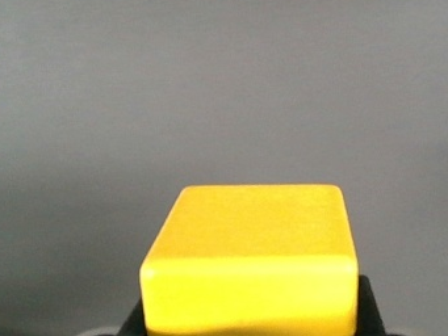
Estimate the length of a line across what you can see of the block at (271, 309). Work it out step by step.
Real size ≈ 4.8 cm
Edges: (145, 311), (355, 308)
Size in the image = √((355 − 145)² + (311 − 308)²) = 210 px
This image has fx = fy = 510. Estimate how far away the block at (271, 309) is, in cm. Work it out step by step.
Depth = focal length × real size / size in the image = 510 × 4.8 / 210 = 11.7 cm
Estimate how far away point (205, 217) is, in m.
0.138
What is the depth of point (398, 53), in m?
0.406
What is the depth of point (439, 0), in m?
0.398
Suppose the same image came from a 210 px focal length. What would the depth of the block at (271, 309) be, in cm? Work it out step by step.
Depth = focal length × real size / size in the image = 210 × 4.8 / 210 = 4.8 cm
